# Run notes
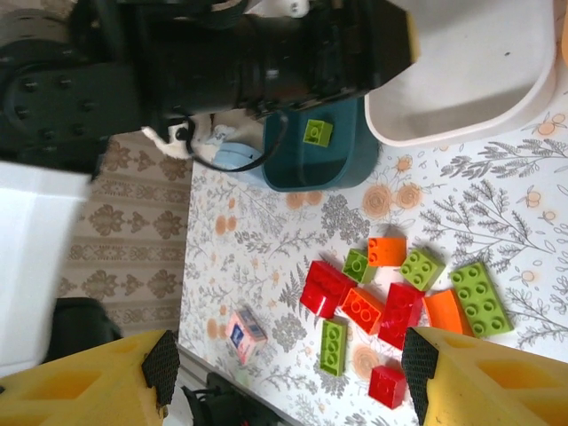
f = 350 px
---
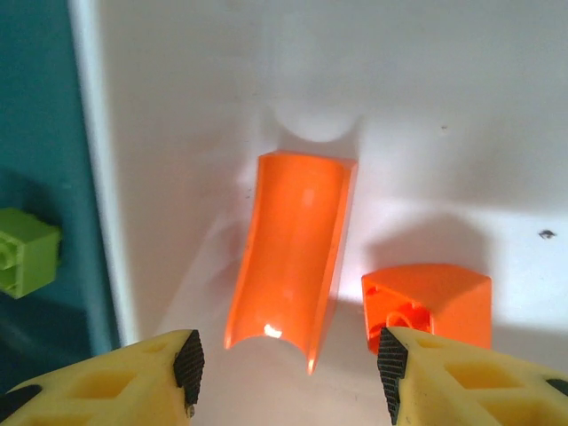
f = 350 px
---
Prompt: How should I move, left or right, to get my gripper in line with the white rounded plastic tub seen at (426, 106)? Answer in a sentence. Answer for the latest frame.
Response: Compared with the jaws, the white rounded plastic tub seen at (426, 106) is off to the right.

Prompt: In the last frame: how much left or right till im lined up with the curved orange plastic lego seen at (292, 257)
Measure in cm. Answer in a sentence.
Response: Measured left/right from the fingertips, the curved orange plastic lego seen at (292, 257) sits 0.1 cm to the right.

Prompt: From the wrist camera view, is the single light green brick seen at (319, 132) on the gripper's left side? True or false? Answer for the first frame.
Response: false

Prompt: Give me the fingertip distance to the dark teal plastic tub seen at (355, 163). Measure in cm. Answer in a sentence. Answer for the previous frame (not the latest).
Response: The separation between the fingertips and the dark teal plastic tub seen at (355, 163) measures 31.3 cm.

